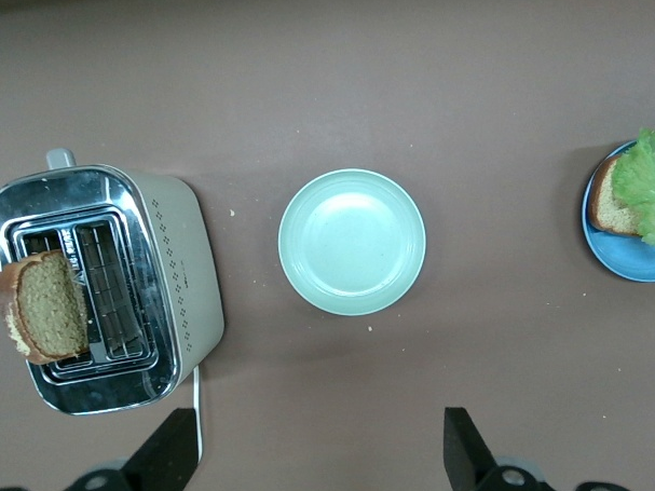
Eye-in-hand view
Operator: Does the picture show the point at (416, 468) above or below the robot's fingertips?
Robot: Below.
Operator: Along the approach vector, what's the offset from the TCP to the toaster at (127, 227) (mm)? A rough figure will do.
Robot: 245 millimeters.
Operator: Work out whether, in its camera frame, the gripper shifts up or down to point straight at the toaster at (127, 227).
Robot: Up.
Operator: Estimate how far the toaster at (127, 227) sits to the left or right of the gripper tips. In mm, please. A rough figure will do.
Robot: Left: 204 millimeters.
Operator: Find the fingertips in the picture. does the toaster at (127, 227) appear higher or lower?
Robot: Higher.
